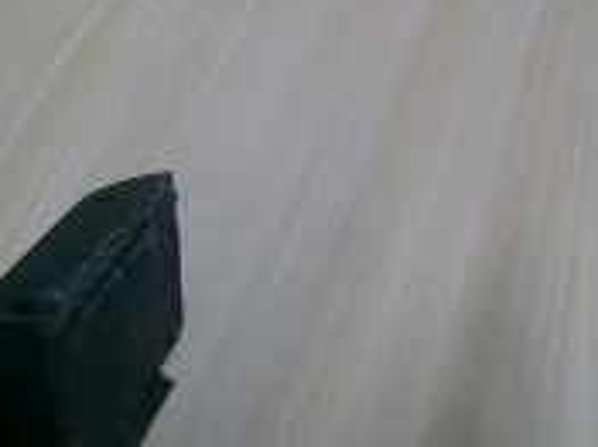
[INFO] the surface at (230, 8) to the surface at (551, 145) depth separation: 3 centimeters
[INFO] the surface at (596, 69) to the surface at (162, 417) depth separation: 4 centimeters
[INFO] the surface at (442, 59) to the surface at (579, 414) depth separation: 5 centimeters
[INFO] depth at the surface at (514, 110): 19 centimeters
